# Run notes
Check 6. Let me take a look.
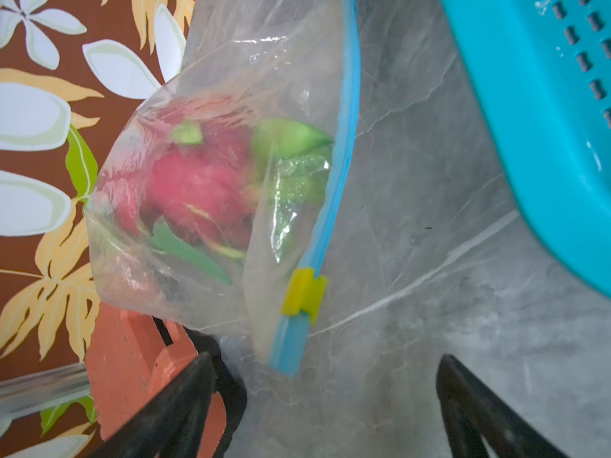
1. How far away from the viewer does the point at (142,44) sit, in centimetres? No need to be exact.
about 40 centimeters
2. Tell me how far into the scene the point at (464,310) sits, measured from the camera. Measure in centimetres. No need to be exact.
about 15 centimeters
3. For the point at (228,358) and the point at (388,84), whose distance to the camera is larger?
the point at (228,358)
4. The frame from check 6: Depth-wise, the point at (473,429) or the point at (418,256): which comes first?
the point at (473,429)
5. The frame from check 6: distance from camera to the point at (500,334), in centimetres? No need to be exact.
about 13 centimeters
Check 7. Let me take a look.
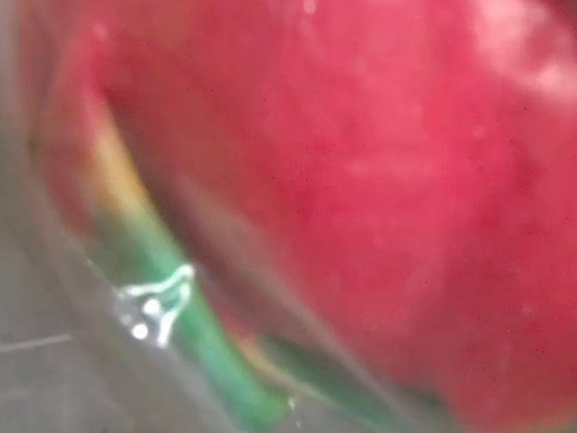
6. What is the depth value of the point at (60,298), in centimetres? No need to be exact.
about 13 centimeters
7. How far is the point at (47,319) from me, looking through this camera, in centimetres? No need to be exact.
about 13 centimeters
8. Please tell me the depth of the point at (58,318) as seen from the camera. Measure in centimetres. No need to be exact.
about 13 centimeters
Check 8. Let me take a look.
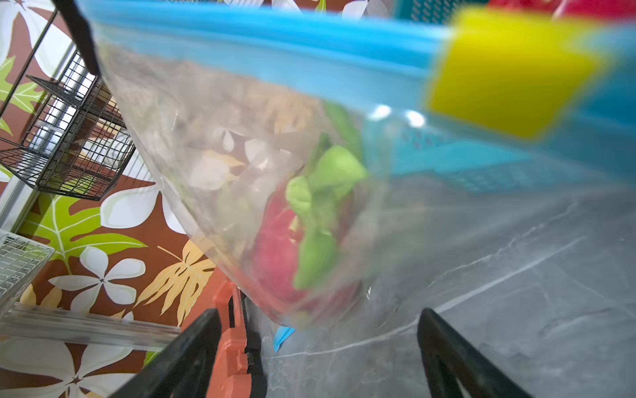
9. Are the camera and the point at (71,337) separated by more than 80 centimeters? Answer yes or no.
no
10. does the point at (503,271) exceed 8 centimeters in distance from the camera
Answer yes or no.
yes
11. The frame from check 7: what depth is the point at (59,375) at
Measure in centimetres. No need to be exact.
about 13 centimeters
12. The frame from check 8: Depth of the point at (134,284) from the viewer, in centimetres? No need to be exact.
about 51 centimeters
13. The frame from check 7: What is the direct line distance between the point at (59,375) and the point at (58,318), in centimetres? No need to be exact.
about 1 centimeter
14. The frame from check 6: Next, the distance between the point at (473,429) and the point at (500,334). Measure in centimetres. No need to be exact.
about 8 centimeters
